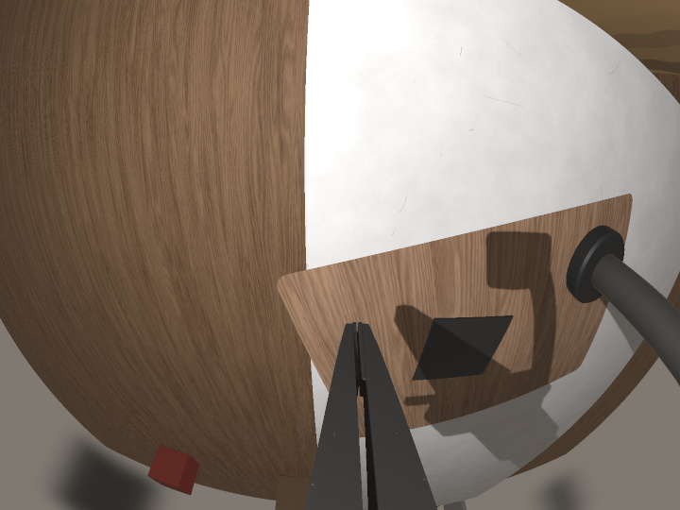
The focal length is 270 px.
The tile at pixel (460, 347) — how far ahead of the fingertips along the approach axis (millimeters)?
78 millimeters
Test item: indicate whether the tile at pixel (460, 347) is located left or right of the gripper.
right
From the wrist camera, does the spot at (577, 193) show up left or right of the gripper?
right
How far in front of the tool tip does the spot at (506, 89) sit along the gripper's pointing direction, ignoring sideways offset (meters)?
0.080 meters
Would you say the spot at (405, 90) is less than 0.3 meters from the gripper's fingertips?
yes
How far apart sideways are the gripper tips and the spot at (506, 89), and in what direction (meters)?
right: 0.113 meters
